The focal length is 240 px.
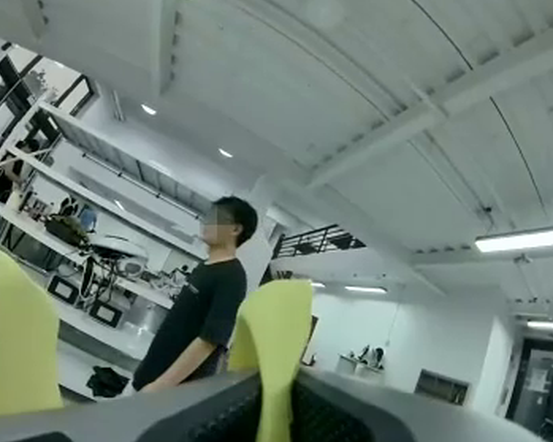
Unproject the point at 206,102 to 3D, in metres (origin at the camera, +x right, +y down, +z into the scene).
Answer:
(-0.719, -1.240, 2.356)

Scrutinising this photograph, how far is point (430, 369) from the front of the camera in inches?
114.46

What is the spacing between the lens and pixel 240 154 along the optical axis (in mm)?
2435

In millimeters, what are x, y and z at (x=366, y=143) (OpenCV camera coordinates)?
(714, -635, 1826)

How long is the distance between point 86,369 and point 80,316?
46.7cm

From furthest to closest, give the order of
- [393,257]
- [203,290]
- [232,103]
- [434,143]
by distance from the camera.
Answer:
[393,257] > [232,103] > [434,143] > [203,290]

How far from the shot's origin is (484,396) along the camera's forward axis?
2271 millimetres

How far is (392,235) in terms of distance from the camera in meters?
3.073

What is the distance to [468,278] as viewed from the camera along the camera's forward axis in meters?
2.978

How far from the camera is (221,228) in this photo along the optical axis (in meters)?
0.988

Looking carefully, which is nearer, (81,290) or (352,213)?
(81,290)

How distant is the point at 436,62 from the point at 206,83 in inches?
74.34

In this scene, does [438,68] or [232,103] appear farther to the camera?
[232,103]

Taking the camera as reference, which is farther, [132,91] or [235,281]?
[132,91]

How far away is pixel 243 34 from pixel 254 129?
39.47 inches

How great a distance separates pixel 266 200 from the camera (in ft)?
8.115

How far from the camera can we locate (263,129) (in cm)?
240.3

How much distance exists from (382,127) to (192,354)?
1.896 metres

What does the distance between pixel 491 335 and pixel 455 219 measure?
2.118 meters

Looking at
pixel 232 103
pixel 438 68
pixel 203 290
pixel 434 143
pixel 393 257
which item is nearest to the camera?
pixel 203 290

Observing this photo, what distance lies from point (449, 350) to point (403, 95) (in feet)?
12.080

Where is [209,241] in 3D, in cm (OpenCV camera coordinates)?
(-28.4, 8.5, 100.0)

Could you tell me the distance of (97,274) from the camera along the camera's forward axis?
1.337 m
